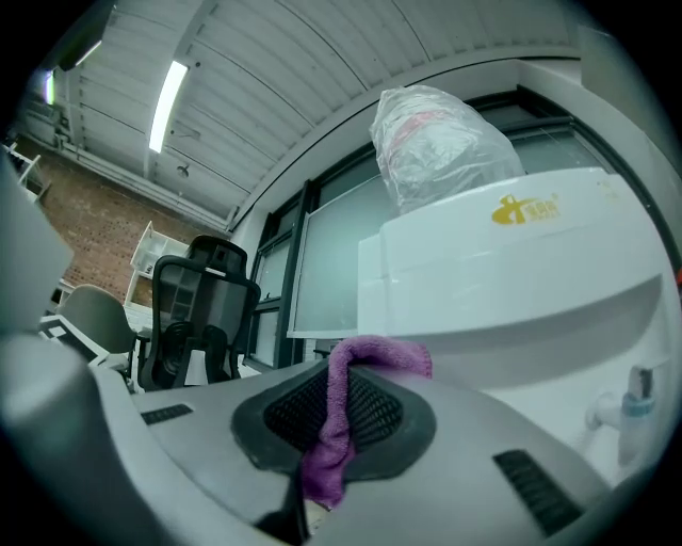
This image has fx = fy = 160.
<question>The cloth at (378, 355) — depth?</question>
<answer>9.7 centimetres</answer>
<question>What depth does the camera see point (360, 192) at?</question>
<answer>123.1 centimetres</answer>
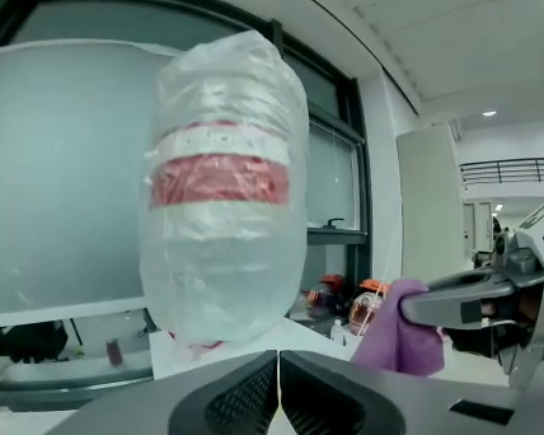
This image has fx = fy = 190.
<question>The purple cloth at (409, 337) — depth?</question>
<answer>13.7 centimetres</answer>
<question>What depth does the camera see point (345, 369) at?</question>
<answer>6.7 centimetres</answer>
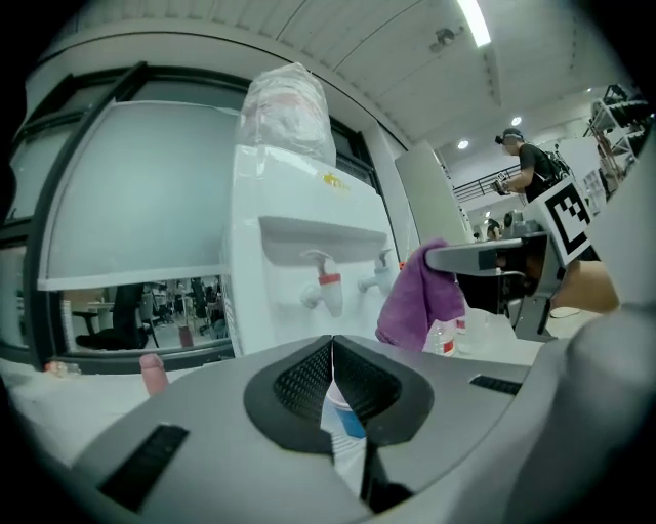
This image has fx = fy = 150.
<question>Point (323, 256) — depth?</question>
<answer>15.8 centimetres</answer>
<question>What depth does the camera see point (313, 346) at?</question>
<answer>8.7 centimetres</answer>
